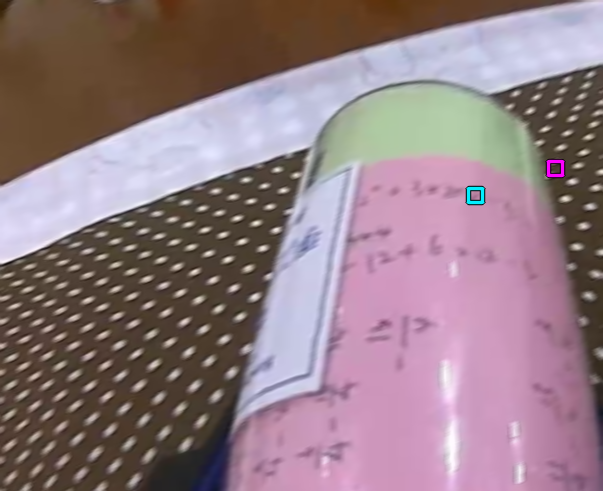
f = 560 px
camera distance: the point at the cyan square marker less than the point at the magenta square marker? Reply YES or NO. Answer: YES
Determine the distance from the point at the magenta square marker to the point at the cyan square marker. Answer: Close to 16.2 cm.
